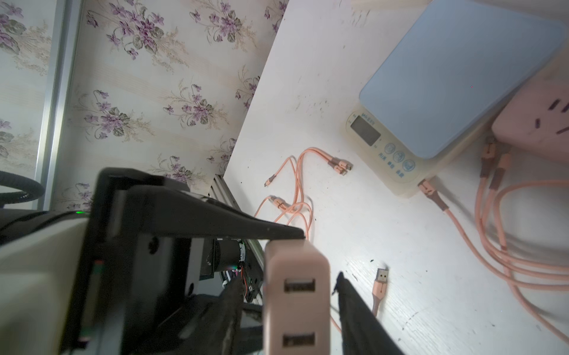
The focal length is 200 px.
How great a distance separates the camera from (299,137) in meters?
0.397

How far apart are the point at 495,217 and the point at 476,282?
5.7 centimetres

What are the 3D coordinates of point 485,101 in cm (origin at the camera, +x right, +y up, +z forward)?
(17.3, 6.1, 17.3)

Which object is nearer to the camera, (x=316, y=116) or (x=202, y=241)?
(x=202, y=241)

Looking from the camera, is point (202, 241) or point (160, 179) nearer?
point (160, 179)

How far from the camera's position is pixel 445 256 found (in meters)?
0.199

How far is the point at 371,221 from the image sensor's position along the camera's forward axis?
0.260m

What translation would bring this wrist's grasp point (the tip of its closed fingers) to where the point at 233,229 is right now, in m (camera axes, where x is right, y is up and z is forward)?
(-0.027, 0.026, 0.003)

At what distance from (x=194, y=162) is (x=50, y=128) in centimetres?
30.3

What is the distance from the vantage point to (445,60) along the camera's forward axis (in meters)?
0.200

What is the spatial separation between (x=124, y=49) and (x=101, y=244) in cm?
55.7

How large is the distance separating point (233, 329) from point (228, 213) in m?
0.046

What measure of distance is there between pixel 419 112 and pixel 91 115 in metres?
0.661

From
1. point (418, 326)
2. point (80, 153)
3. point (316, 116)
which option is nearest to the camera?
point (418, 326)

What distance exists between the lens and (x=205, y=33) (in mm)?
521

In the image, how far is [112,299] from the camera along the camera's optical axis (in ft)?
0.264

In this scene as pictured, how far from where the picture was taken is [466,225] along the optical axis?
19.2 centimetres

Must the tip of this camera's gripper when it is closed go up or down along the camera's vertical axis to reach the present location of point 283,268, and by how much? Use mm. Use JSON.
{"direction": "up", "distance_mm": 17}

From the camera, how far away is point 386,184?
0.240 meters

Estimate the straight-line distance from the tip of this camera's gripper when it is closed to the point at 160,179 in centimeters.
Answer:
9.1

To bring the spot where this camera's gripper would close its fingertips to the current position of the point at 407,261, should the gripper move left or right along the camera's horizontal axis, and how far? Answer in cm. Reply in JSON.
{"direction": "right", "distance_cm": 13.5}

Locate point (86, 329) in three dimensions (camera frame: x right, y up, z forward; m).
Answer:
(-0.084, -0.060, 0.084)

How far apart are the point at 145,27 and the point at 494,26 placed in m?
0.617

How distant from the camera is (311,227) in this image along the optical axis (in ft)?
1.096

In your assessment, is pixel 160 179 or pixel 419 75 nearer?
pixel 160 179

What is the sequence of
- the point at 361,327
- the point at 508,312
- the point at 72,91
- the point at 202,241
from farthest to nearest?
the point at 72,91 → the point at 508,312 → the point at 202,241 → the point at 361,327

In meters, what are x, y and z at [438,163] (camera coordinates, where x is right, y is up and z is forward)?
(0.155, 0.012, 0.203)
